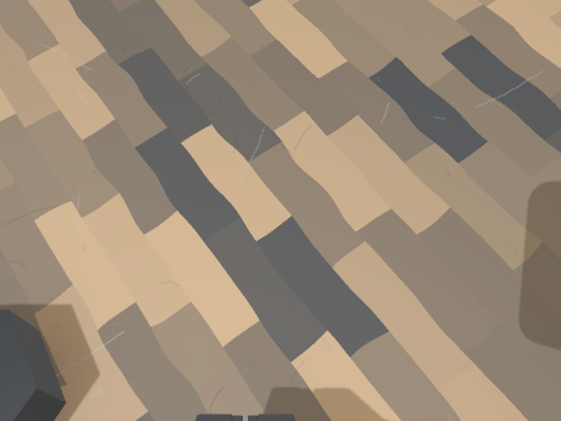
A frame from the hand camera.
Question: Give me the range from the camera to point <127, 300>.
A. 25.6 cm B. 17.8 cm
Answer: B. 17.8 cm

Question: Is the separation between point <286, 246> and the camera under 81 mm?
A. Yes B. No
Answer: B. No

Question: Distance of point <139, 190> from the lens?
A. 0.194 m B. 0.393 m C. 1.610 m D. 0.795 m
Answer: A. 0.194 m

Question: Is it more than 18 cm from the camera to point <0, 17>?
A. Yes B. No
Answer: A. Yes

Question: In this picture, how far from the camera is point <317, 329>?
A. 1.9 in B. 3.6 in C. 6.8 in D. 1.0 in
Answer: C. 6.8 in

